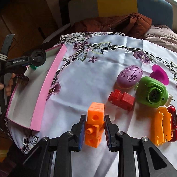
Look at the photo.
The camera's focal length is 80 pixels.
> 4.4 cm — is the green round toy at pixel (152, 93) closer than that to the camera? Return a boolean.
False
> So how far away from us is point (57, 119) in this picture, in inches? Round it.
6 in
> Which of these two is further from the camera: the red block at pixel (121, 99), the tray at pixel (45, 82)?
The tray
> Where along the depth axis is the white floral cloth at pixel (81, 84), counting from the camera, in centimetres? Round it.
19 cm
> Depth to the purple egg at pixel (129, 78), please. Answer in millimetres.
148 mm
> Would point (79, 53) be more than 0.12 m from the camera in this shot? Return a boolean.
True
